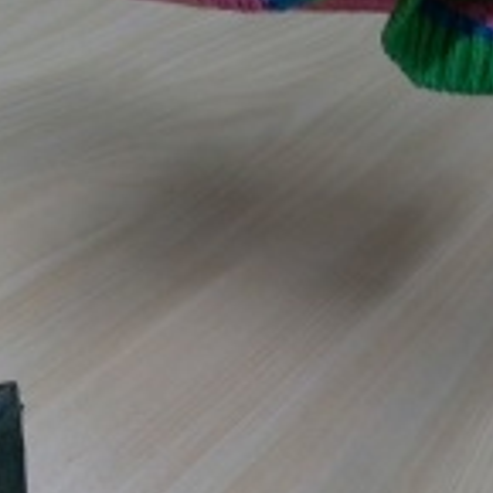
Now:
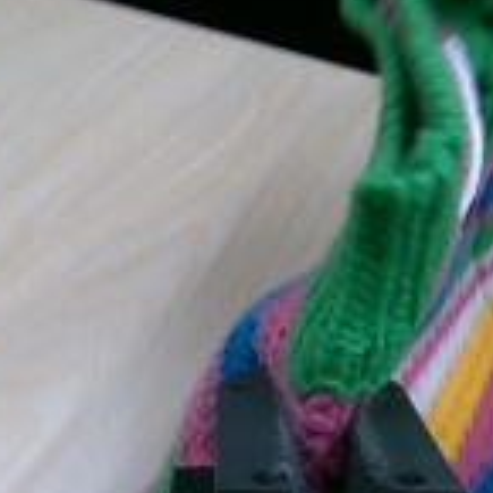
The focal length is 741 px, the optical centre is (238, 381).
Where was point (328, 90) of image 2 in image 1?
hidden
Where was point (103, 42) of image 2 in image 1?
out of view
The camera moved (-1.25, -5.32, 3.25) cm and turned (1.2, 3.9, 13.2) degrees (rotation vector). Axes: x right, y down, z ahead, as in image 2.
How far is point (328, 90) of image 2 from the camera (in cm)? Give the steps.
Same point in image 1: hidden, so can't triangulate
Depth: about 42.3 cm
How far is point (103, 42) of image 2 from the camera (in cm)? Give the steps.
Same point in image 1: out of view, so can't triangulate
Depth: about 43.8 cm
